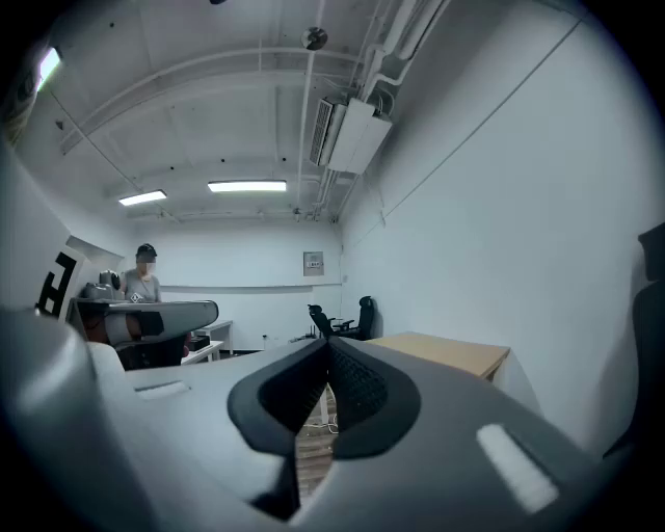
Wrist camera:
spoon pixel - not in frame
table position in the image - x=447, y=353
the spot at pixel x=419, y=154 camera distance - 120 cm
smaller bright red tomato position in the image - not in view
